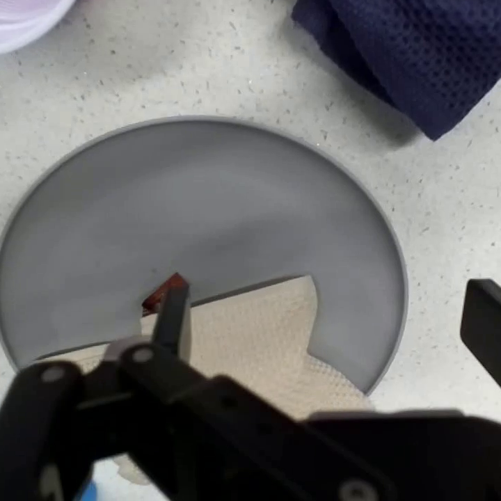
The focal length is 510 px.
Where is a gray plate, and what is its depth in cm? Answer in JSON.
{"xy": [200, 194], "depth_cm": 30.4}
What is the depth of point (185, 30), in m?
0.267
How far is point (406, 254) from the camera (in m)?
0.330
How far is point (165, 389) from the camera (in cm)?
9.8
